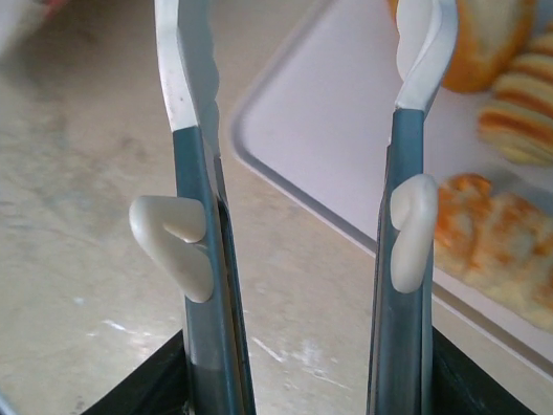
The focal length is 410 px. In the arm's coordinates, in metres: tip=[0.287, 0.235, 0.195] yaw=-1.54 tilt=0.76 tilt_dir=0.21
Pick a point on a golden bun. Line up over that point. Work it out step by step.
Golden bun: pixel (489, 18)
Spot straight below the gripper: (358, 324)
Gap right in the image ≈ 0.093 m
Gap up in the image ≈ 0.183 m
Image right, in the arm's axes = (cos(yaw), sin(yaw)) = (cos(-1.54), sin(-1.54)) = (0.031, -1.000)
Image up, in the arm's axes = (-sin(yaw), cos(yaw)) = (1.000, 0.031)
Move = gap right · image right + gap up · image up = 0.093 · (0.031, -1.000) + 0.183 · (1.000, 0.031) = (0.186, -0.087) m
Goal = tip + move = (0.287, 0.235) + (0.186, -0.087) = (0.473, 0.148) m
Distance to move = √(0.186² + (-0.087)²) = 0.205 m
Lined up before the move (within 0.02 m)? 0.205 ≥ 0.02, so no
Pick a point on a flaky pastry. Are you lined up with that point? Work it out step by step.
Flaky pastry: pixel (520, 258)
Spot straight below the gripper: (358, 324)
Gap right in the image ≈ 0.091 m
Gap up in the image ≈ 0.034 m
Image right, in the arm's axes = (cos(yaw), sin(yaw)) = (cos(-1.54), sin(-1.54)) = (0.031, -1.000)
Image up, in the arm's axes = (-sin(yaw), cos(yaw)) = (1.000, 0.031)
Move = gap right · image right + gap up · image up = 0.091 · (0.031, -1.000) + 0.034 · (1.000, 0.031) = (0.037, -0.090) m
Goal = tip + move = (0.287, 0.235) + (0.037, -0.090) = (0.324, 0.145) m
Distance to move = √(0.037² + (-0.090)²) = 0.097 m
Lined up (within 0.02 m)? 0.097 ≥ 0.02, so no
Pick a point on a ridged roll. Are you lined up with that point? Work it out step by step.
Ridged roll: pixel (552, 90)
Spot straight below the gripper: (358, 324)
Gap right in the image ≈ 0.124 m
Gap up in the image ≈ 0.134 m
Image right, in the arm's axes = (cos(yaw), sin(yaw)) = (cos(-1.54), sin(-1.54)) = (0.031, -1.000)
Image up, in the arm's axes = (-sin(yaw), cos(yaw)) = (1.000, 0.031)
Move = gap right · image right + gap up · image up = 0.124 · (0.031, -1.000) + 0.134 · (1.000, 0.031) = (0.138, -0.120) m
Goal = tip + move = (0.287, 0.235) + (0.138, -0.120) = (0.425, 0.115) m
Distance to move = √(0.138² + (-0.120)²) = 0.183 m
Lined up (within 0.02 m)? 0.183 ≥ 0.02, so no
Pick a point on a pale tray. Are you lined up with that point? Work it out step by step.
Pale tray: pixel (322, 110)
Spot straight below the gripper: (358, 324)
Gap right in the image ≈ -0.020 m
Gap up in the image ≈ 0.156 m
Image right, in the arm's axes = (cos(yaw), sin(yaw)) = (cos(-1.54), sin(-1.54)) = (0.031, -1.000)
Image up, in the arm's axes = (-sin(yaw), cos(yaw)) = (1.000, 0.031)
Move = gap right · image right + gap up · image up = -0.020 · (0.031, -1.000) + 0.156 · (1.000, 0.031) = (0.155, 0.025) m
Goal = tip + move = (0.287, 0.235) + (0.155, 0.025) = (0.442, 0.260) m
Distance to move = √(0.155² + 0.025²) = 0.157 m
Lined up (within 0.02 m)? 0.157 ≥ 0.02, so no
